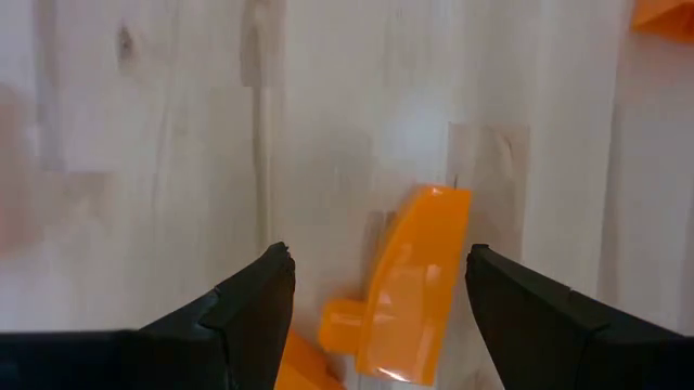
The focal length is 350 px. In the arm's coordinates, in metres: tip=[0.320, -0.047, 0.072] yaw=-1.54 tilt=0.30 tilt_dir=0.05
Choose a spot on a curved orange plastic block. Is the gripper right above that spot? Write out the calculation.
Curved orange plastic block: at (411, 284)
Spot straight below the gripper: (370, 226)
Gap right in the picture ≈ 0.017 m
Gap up in the picture ≈ -0.023 m
Picture right, in the arm's axes = (cos(yaw), sin(yaw)) = (cos(-1.54), sin(-1.54)) = (0.031, -1.000)
Picture up, in the arm's axes = (-sin(yaw), cos(yaw)) = (1.000, 0.031)
Move = gap right × picture right + gap up × picture up = 0.017 × (0.031, -1.000) + (-0.023) × (1.000, 0.031) = (-0.022, -0.018) m
New position = tip + move = (0.320, -0.047) + (-0.022, -0.018) = (0.298, -0.065) m
Length of the move = √((-0.022)² + (-0.018)²) = 0.028 m
Lined up (within 0.02 m)? 0.028 ≥ 0.02, so no
